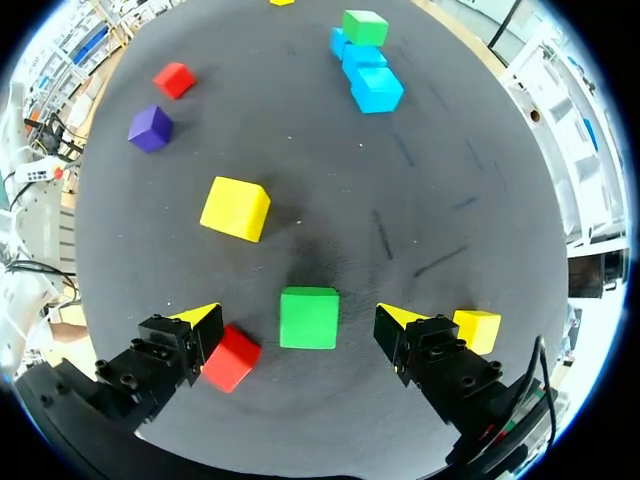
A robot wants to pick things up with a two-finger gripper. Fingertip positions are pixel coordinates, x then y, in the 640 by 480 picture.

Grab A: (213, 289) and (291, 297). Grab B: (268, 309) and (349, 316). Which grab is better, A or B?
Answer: B

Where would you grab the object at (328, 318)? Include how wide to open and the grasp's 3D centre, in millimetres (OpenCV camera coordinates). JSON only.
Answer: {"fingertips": [[267, 310], [352, 311]], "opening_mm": 52, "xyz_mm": [2, 48, 123]}

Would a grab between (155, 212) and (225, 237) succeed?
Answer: No

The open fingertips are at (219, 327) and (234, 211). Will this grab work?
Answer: No

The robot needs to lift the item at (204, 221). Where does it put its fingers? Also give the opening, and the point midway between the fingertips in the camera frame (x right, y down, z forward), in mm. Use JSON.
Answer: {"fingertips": [[198, 204], [292, 227]], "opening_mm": 69, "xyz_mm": [-42, -12, 133]}

